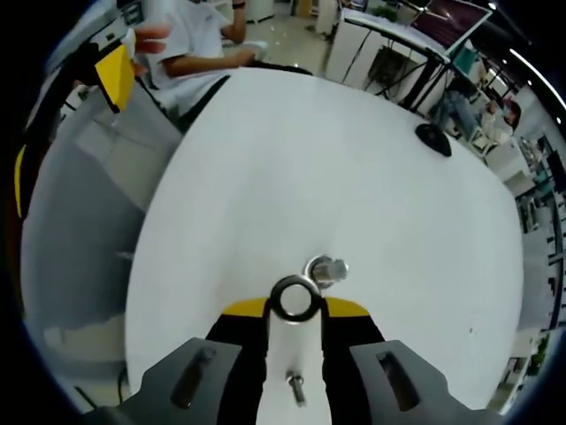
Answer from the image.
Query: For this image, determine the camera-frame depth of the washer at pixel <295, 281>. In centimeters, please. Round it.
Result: 13 centimeters.
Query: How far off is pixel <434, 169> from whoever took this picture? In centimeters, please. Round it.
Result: 28 centimeters.
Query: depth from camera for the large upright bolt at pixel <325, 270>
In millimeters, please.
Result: 145 millimeters.
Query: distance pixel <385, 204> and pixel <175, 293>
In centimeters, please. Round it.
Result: 29 centimeters.
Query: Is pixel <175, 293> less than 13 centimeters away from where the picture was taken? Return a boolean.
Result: False
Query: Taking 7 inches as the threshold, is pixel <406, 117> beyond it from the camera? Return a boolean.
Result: True
